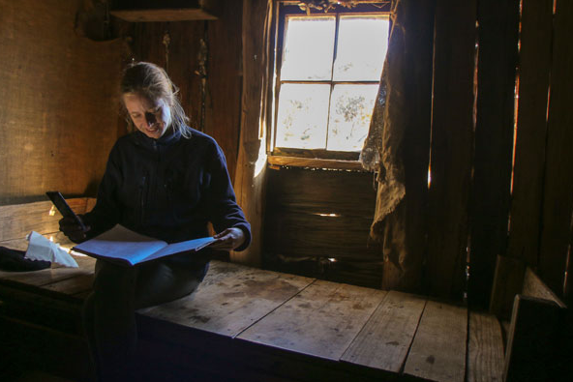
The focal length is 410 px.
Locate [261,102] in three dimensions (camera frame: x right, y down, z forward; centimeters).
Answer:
(-17, -60, 273)

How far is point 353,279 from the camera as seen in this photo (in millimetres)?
2753

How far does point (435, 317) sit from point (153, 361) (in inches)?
58.3

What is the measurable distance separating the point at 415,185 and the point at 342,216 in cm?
57

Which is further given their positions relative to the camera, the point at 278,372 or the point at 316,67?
the point at 316,67

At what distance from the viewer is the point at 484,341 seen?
1.88 m

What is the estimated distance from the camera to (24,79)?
9.10 ft

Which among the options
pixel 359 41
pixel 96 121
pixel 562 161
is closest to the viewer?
pixel 562 161

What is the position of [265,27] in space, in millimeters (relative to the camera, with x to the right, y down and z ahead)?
(-139, -1098, 2678)

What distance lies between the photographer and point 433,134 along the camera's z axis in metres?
2.36

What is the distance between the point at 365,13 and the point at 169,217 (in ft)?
6.00

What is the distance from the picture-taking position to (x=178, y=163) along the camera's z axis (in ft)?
7.37

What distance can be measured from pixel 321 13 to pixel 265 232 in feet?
5.21

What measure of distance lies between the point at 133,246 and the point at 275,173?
1.30 m

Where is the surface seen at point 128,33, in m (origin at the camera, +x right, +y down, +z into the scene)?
(-1.28, -1.27, 3.21)

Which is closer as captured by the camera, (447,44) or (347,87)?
(447,44)

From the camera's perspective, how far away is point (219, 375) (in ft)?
6.76

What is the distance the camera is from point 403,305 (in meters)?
2.25

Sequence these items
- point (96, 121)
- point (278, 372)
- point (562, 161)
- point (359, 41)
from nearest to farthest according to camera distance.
point (278, 372) < point (562, 161) < point (359, 41) < point (96, 121)

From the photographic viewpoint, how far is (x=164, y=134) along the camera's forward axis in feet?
7.34

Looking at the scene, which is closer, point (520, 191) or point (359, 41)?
point (520, 191)

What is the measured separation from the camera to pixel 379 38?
267 centimetres

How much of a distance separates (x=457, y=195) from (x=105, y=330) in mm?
1948
